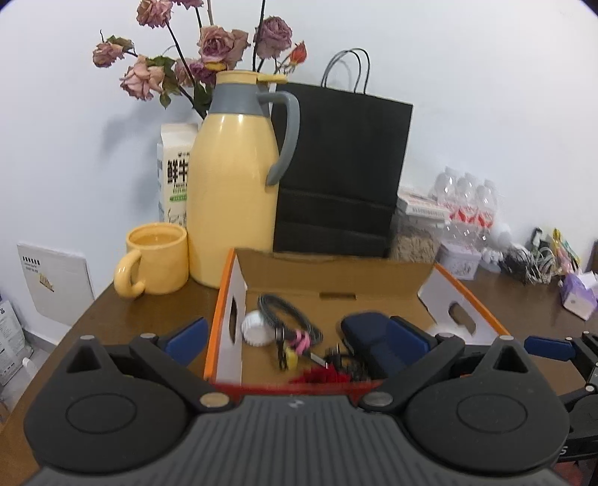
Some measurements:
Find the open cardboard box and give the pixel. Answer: column 336, row 278
